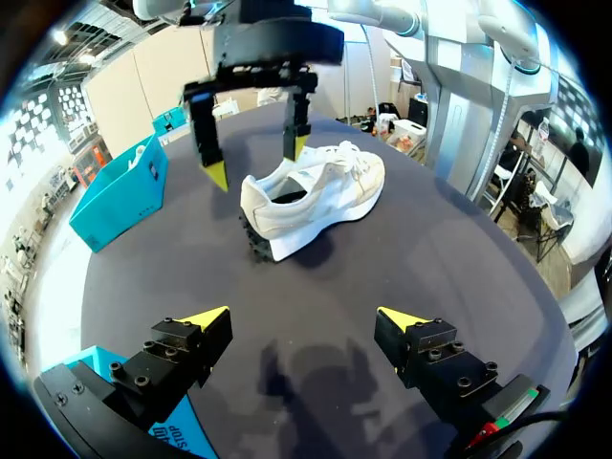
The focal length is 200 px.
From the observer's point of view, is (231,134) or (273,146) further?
(231,134)

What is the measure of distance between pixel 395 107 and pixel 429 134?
2.136 meters

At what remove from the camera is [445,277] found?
0.822 ft

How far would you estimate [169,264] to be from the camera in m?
0.314

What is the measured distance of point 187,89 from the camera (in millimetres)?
109

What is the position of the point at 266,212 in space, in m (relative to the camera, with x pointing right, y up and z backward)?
(-0.048, 0.027, -0.250)

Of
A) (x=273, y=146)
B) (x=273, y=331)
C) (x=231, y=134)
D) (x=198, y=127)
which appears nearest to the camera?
(x=198, y=127)

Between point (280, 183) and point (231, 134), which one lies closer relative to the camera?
point (280, 183)

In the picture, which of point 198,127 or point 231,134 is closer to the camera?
point 198,127

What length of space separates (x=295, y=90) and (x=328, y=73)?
8.215 feet

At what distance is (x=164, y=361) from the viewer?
0.048 m

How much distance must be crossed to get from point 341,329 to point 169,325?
0.208 m

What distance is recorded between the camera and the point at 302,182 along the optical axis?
27.3cm

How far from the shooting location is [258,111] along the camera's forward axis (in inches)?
34.91

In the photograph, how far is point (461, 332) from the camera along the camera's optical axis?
0.192 metres

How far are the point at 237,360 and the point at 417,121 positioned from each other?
2803 mm

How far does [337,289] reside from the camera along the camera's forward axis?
0.867 ft

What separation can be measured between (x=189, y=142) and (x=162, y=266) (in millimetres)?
670

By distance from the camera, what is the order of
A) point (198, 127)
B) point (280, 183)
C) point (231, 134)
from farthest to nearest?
point (231, 134) > point (280, 183) > point (198, 127)

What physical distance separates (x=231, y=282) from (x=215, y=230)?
122 mm

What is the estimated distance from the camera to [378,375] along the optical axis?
0.183 m

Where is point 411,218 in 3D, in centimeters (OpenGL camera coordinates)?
(19.6, 2.9, -33.3)

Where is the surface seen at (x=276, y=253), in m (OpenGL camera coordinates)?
(-0.040, -0.029, -0.291)
